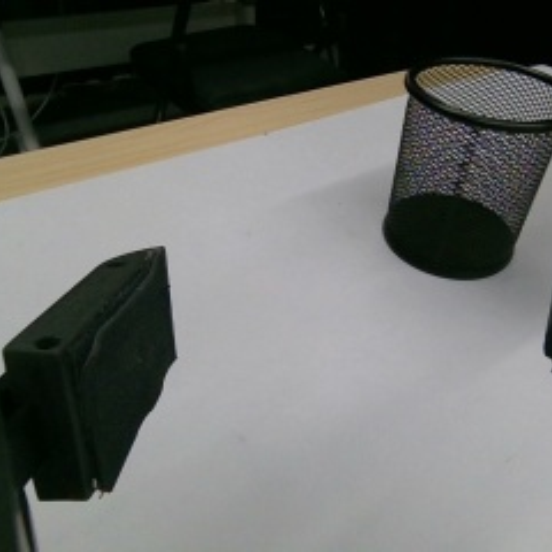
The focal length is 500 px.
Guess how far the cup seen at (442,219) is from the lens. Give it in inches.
That's 10.7 inches.
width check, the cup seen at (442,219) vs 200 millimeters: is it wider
no
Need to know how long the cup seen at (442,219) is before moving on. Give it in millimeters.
around 127 millimeters
